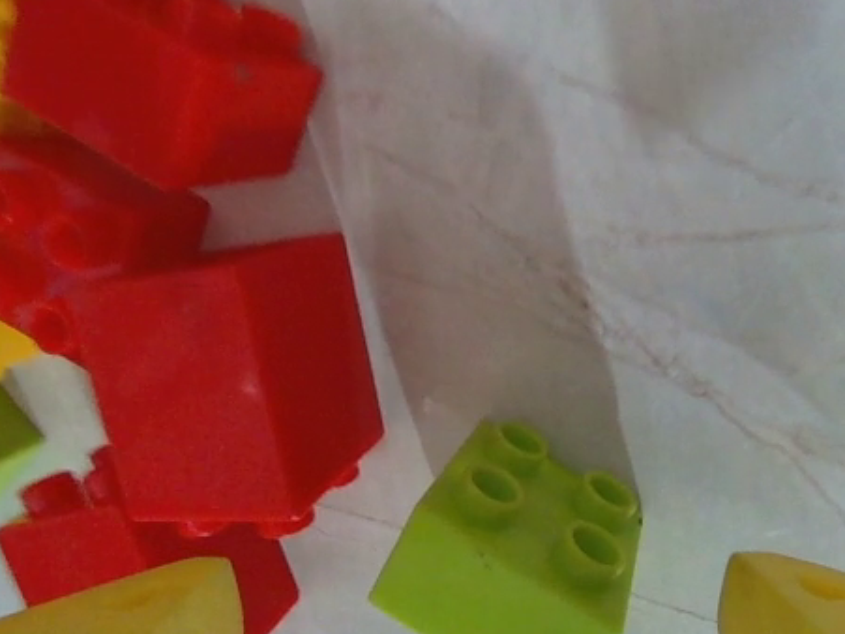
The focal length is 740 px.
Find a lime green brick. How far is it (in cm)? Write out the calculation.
Pixel: (512, 567)
Opposite edges: (426, 494), (625, 625)
Size in the image = √((625 − 426)² + (625 − 494)²) = 238 px
Actual size ≈ 3.1 cm
Distance from the camera = focal length × actual size ÷ size in the image = 740 × 3.1 ÷ 238 = 9.6 cm
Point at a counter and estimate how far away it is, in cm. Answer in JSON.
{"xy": [774, 145], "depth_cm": 10.2}
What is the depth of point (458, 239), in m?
0.121
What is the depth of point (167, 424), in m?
0.108
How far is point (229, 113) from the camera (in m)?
0.102
